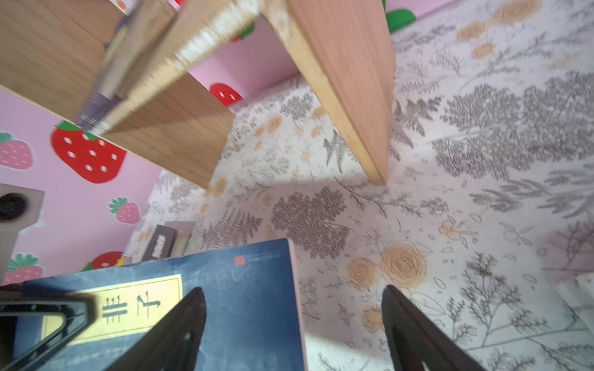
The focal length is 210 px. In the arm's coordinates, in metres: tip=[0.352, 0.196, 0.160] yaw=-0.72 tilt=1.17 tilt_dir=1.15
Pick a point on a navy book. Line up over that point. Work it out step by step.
Navy book: pixel (246, 277)
Going straight down, the gripper lands at: (379, 318)
Error right in the image ≈ -0.044 m
Error up in the image ≈ 0.017 m
Image right, in the arm's axes = (cos(yaw), sin(yaw)) = (cos(-0.72), sin(-0.72)) = (0.752, -0.659)
Image up, in the arm's axes = (-sin(yaw), cos(yaw)) = (0.659, 0.752)
Move = error right × image right + error up × image up = -0.044 × (0.752, -0.659) + 0.017 × (0.659, 0.752) = (-0.022, 0.042) m
New position = tip + move = (0.352, 0.196) + (-0.022, 0.042) = (0.330, 0.238) m
Length of the move = √((-0.022)² + 0.042²) = 0.047 m
Lined up before moving (within 0.02 m)? 0.047 ≥ 0.02, so no
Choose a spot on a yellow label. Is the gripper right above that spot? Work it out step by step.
Yellow label: pixel (133, 304)
Going straight down, the gripper lands at: (379, 318)
Error right in the image ≈ -0.116 m
Error up in the image ≈ 0.005 m
Image right, in the arm's axes = (cos(yaw), sin(yaw)) = (cos(-0.72), sin(-0.72)) = (0.752, -0.659)
Image up, in the arm's axes = (-sin(yaw), cos(yaw)) = (0.659, 0.752)
Move = error right × image right + error up × image up = -0.116 × (0.752, -0.659) + 0.005 × (0.659, 0.752) = (-0.084, 0.080) m
New position = tip + move = (0.352, 0.196) + (-0.084, 0.080) = (0.268, 0.276) m
Length of the move = √((-0.084)² + 0.080²) = 0.116 m
Lined up (within 0.02 m)? 0.116 ≥ 0.02, so no
